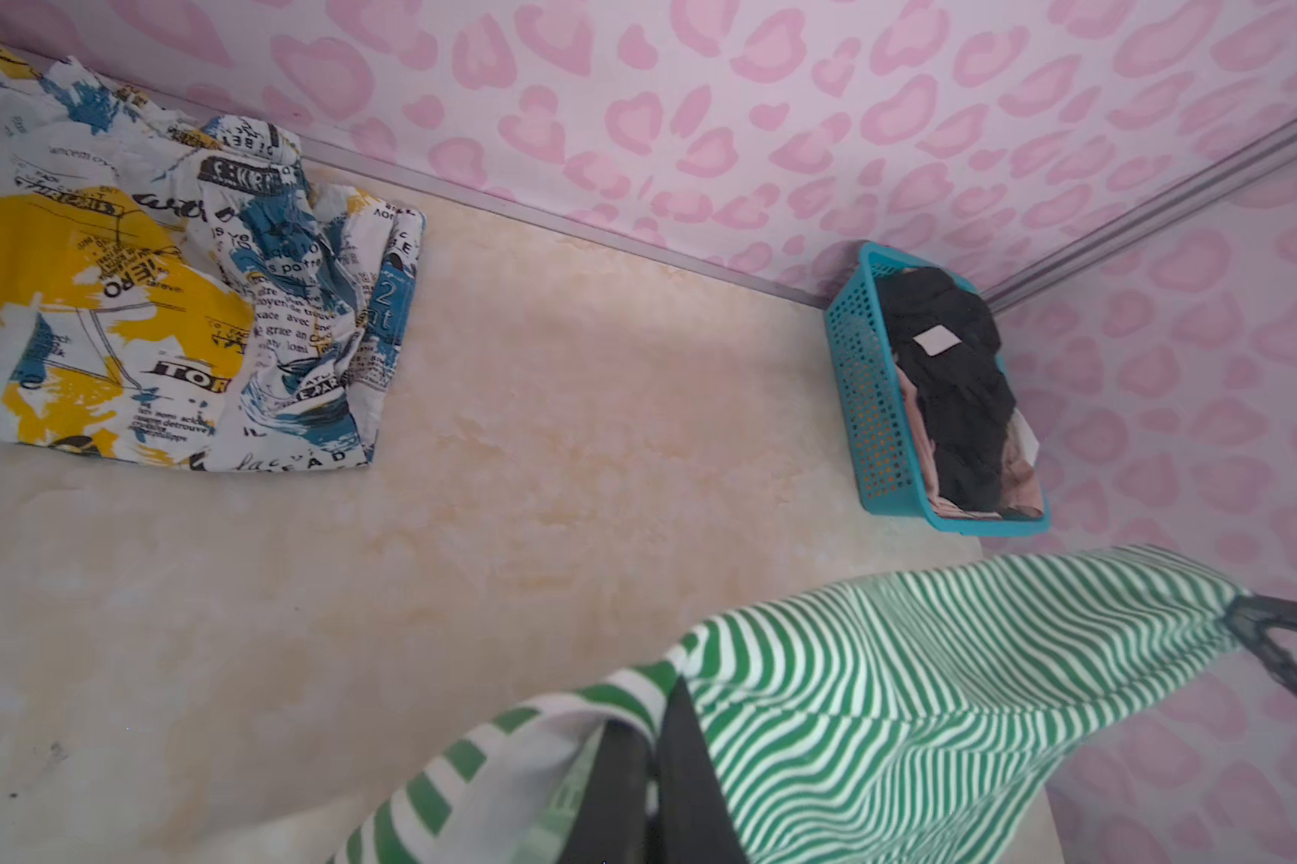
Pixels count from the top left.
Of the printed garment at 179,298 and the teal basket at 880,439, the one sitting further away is the teal basket.
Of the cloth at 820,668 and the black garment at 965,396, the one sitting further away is the black garment.
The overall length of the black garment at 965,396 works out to 290 mm.
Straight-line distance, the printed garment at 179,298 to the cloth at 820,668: 426 mm.
